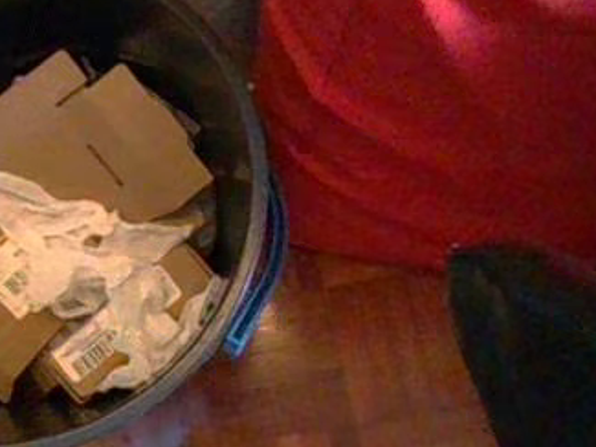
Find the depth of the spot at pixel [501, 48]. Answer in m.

Roughly 0.34 metres.

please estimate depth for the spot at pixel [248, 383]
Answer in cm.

Roughly 64 centimetres.

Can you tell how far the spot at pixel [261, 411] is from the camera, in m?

Roughly 0.64 metres.

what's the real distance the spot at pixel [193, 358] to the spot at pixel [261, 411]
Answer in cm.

Roughly 27 centimetres.

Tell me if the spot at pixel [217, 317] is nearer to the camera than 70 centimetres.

Yes.

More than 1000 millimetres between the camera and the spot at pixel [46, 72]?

No.

